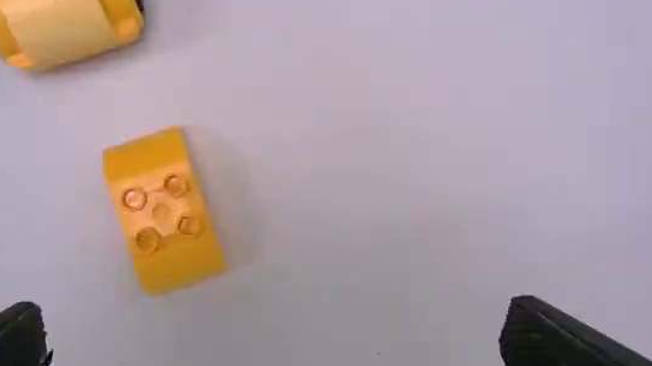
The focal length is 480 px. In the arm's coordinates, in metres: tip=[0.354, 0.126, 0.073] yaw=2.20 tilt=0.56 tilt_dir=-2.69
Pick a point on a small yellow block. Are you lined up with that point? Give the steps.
Small yellow block: pixel (150, 176)
Where the gripper would land: (248, 259)
Offset right in the image: about -0.037 m
Offset up in the image: about 0.033 m
Image right, in the arm's axes = (cos(yaw), sin(yaw)) = (cos(2.20), sin(2.20)) = (-0.589, 0.808)
Image up, in the arm's axes = (-sin(yaw), cos(yaw)) = (-0.808, -0.589)
Move = offset right * image right + offset up * image up = -0.037 * (-0.589, 0.808) + 0.033 * (-0.808, -0.589) = (-0.005, -0.049) m
New position = tip + move = (0.354, 0.126) + (-0.005, -0.049) = (0.349, 0.077) m
Length of the move = sqrt((-0.005)^2 + (-0.049)^2) = 0.049 m
Lined up (within 0.02 m)? 0.049 >= 0.02, so no
